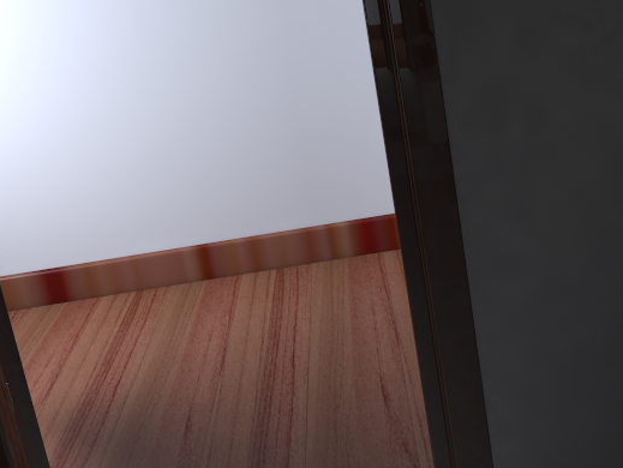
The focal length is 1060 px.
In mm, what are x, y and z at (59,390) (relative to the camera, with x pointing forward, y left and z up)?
(2638, 616, -384)

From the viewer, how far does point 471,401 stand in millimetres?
1654

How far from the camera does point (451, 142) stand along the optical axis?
5.04 feet

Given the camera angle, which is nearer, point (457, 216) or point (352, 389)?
point (457, 216)

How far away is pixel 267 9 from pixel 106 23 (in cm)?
46

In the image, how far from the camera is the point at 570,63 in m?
1.50

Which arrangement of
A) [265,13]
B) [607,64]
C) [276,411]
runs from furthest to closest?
1. [265,13]
2. [276,411]
3. [607,64]

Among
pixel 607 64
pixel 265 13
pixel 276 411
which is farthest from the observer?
pixel 265 13

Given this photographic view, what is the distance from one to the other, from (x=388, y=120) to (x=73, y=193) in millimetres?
1804

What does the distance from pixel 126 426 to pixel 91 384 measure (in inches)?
11.7

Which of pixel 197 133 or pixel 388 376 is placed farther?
pixel 197 133

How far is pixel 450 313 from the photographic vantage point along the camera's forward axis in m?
1.61

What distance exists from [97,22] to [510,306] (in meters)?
1.85

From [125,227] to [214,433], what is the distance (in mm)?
1125

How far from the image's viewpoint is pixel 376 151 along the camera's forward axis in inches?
124

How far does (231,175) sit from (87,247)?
0.50m

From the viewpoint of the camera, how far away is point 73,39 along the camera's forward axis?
10.1 ft

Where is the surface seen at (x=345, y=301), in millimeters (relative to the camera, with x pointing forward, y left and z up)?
(2880, -92, -183)

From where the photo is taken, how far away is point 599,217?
5.14 ft

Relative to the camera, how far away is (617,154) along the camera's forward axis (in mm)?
1538

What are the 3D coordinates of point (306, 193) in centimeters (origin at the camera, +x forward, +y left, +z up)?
(320, 1, 12)

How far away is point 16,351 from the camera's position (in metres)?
1.83

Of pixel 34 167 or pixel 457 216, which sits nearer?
pixel 457 216
